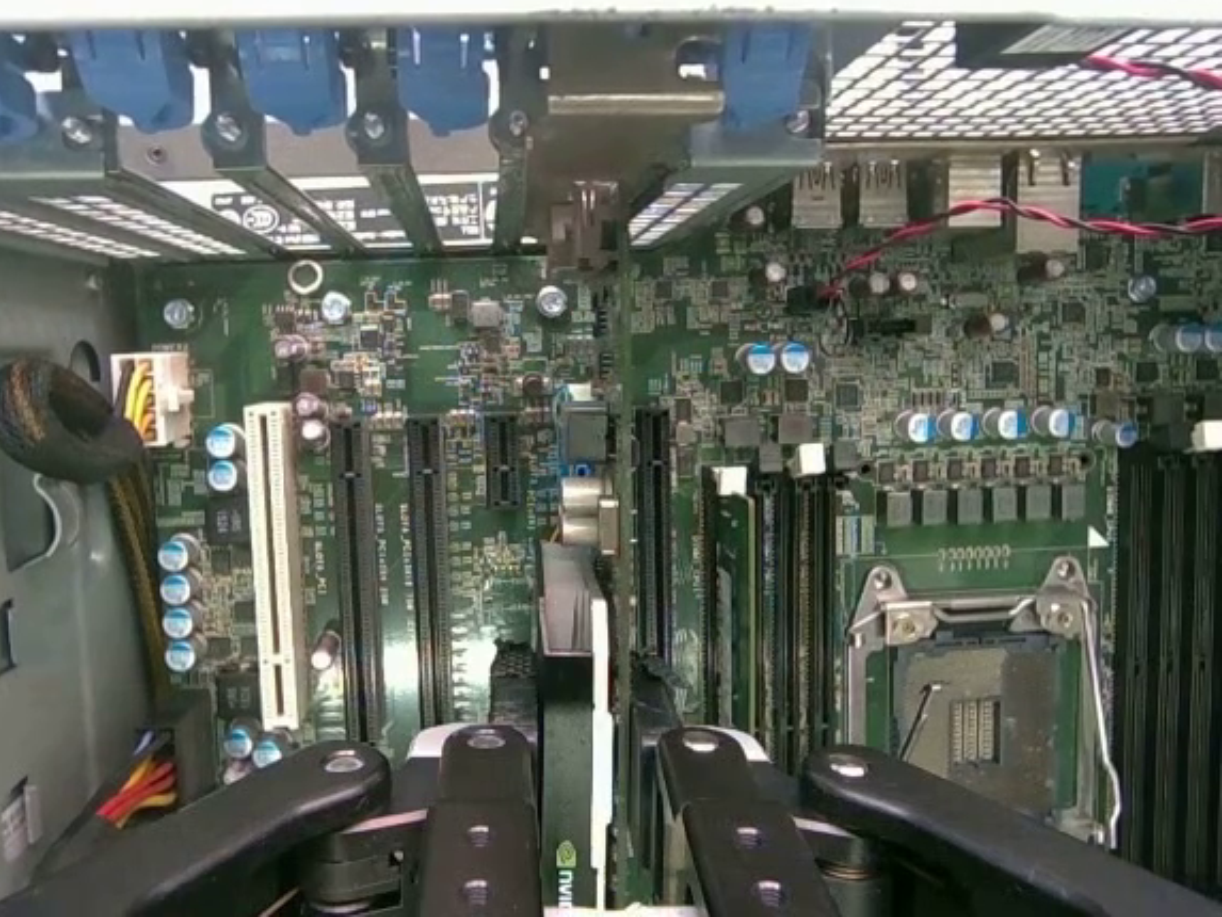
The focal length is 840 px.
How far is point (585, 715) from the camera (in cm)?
13.5
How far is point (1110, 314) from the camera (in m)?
0.240
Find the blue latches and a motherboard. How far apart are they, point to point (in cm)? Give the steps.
Blue latches: at (295, 75), depth ≈ 10.4 cm
Motherboard: at (389, 374), depth ≈ 22.9 cm
Difference across the image ≈ 3.3 cm
Depth difference = 22.9 − 10.4 = 12.5 cm
Straight-line distance = √(difference across the image² + depth difference²) = √(3.3² + 12.5²) = 12.9 cm
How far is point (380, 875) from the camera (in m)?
0.092
